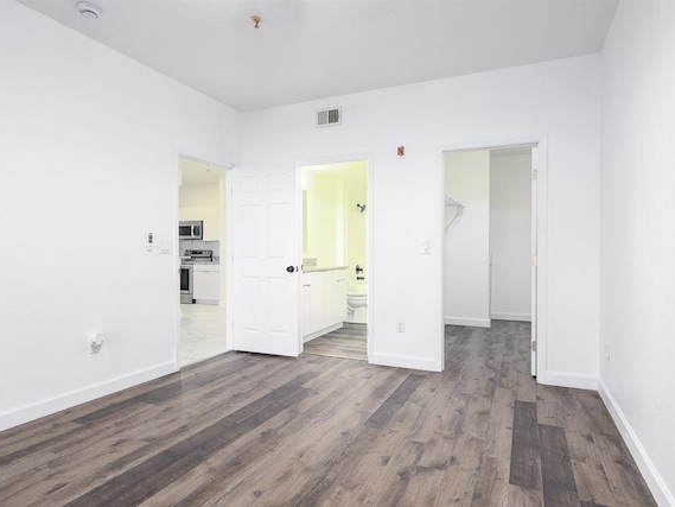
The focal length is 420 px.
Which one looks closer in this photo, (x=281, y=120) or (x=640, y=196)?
(x=640, y=196)

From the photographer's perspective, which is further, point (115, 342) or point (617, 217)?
point (115, 342)

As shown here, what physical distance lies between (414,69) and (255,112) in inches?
75.6

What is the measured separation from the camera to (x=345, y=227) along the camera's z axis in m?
7.48

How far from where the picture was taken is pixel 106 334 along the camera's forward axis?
3.30m

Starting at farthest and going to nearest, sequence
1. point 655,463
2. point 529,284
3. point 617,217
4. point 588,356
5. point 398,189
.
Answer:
1. point 529,284
2. point 398,189
3. point 588,356
4. point 617,217
5. point 655,463

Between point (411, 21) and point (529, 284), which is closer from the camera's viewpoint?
point (411, 21)

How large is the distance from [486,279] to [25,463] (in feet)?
17.4

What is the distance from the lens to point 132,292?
351cm

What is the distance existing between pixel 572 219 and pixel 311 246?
3.64 meters

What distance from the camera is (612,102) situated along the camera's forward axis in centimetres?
284

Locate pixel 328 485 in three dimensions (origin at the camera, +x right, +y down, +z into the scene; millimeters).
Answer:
(-43, 1100, 1985)

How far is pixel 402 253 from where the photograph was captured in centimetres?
397

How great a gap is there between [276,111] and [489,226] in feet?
12.2

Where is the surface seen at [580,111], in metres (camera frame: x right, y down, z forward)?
(1.99, -1.16, 3.35)

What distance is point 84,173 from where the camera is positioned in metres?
3.15

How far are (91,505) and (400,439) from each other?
1.56 metres

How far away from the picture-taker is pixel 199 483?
78.8 inches

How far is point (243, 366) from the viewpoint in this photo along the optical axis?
409 centimetres

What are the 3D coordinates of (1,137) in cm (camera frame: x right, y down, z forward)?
(-208, -72, 265)

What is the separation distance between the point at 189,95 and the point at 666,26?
12.2 ft

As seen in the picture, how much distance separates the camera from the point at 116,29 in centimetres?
304

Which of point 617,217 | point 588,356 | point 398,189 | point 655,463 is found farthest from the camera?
point 398,189
